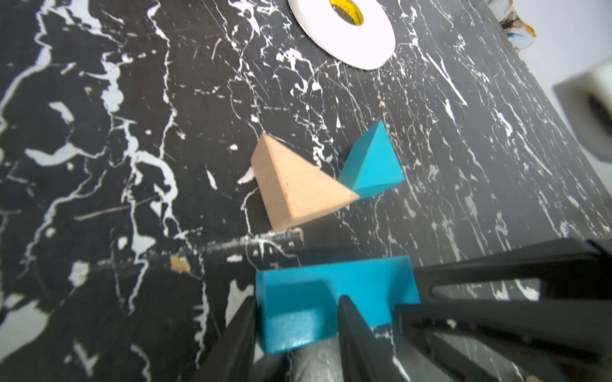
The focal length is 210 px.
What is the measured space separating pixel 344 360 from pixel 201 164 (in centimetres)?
10.6

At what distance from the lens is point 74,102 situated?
98 mm

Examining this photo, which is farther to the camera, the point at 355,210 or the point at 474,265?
the point at 355,210

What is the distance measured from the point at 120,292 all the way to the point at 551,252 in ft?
0.601

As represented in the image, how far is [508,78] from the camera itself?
1.216 ft

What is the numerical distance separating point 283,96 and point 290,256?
100mm

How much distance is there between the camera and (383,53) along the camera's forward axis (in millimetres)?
207

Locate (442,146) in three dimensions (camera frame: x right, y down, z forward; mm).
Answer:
(140, -36, 210)

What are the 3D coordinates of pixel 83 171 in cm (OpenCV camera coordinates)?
(-9.2, -0.6, 9.1)

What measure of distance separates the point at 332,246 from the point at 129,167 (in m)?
0.109

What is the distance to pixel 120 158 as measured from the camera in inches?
3.87

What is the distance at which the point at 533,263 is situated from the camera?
0.095m

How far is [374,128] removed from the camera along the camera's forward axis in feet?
0.444

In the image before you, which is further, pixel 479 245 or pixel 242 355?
pixel 479 245

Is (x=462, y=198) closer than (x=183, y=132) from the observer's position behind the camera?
No

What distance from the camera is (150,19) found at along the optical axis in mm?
130

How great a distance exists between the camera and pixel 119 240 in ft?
0.289
